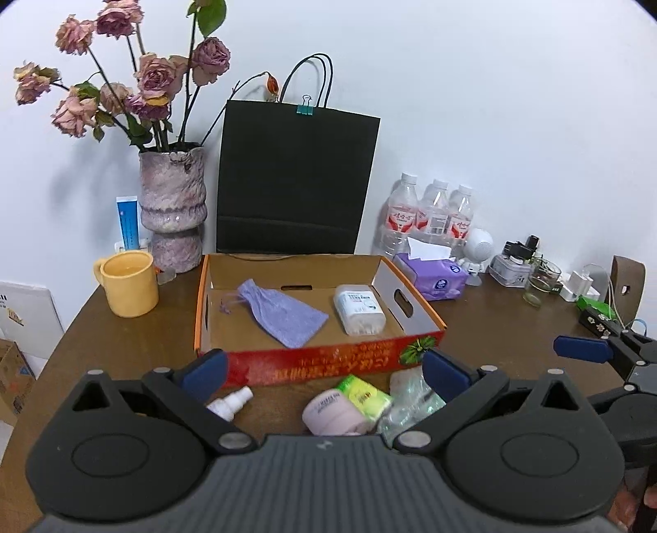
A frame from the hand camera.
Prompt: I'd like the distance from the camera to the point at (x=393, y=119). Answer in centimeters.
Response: 56.5 cm

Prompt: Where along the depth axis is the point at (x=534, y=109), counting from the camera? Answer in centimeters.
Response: 55.6 cm

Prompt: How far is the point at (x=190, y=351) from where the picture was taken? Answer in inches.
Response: 15.6 in

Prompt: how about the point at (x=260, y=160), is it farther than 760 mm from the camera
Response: No

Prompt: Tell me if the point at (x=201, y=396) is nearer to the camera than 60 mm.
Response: No

